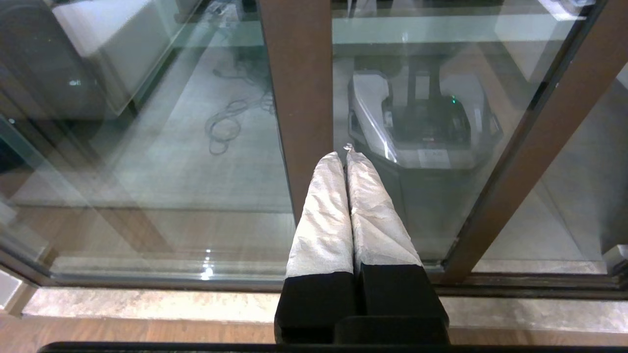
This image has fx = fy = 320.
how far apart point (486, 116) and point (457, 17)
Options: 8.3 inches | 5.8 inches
8.3 inches
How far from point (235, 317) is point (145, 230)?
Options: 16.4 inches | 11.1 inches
16.4 inches
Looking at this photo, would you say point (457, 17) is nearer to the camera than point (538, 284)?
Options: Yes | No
Yes
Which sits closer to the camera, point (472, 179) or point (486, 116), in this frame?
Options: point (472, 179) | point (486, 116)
point (486, 116)
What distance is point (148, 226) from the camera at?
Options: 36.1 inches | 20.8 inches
36.1 inches
